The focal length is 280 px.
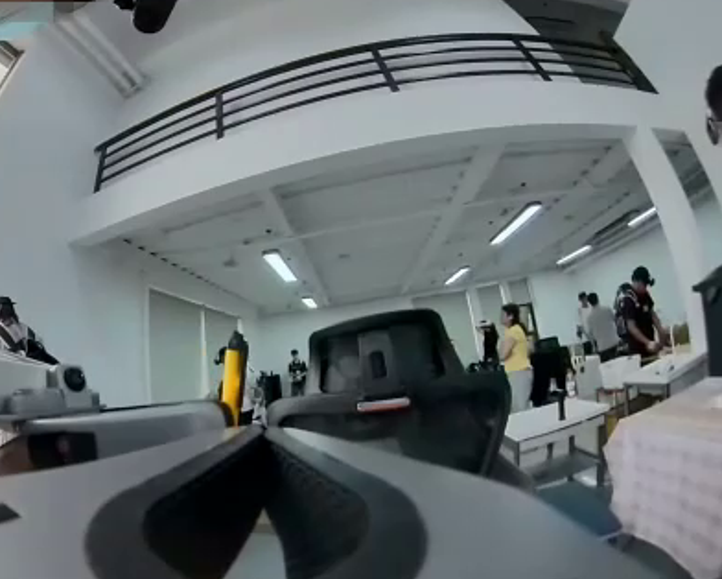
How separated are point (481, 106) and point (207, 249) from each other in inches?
124.07

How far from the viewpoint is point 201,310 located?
3970 mm

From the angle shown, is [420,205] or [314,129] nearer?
[314,129]

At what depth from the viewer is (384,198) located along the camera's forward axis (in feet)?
9.65

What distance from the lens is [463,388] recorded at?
519 millimetres

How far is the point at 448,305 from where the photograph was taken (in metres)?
5.04

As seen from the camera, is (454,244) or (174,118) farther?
(454,244)

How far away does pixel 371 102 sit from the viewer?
1.90m

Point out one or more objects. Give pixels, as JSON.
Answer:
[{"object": "knife", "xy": [236, 373]}]

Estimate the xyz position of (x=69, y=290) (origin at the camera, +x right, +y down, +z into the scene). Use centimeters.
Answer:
(-260.2, -1.3, 162.1)

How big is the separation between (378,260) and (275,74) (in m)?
2.95

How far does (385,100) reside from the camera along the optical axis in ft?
6.22

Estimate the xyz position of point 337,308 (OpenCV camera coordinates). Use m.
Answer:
(-0.378, 0.326, 4.711)

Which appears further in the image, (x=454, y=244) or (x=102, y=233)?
(x=454, y=244)

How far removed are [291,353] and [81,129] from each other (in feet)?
14.29

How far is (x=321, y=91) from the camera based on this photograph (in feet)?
7.15

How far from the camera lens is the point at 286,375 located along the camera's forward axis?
4409mm

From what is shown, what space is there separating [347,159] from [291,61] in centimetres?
146.1
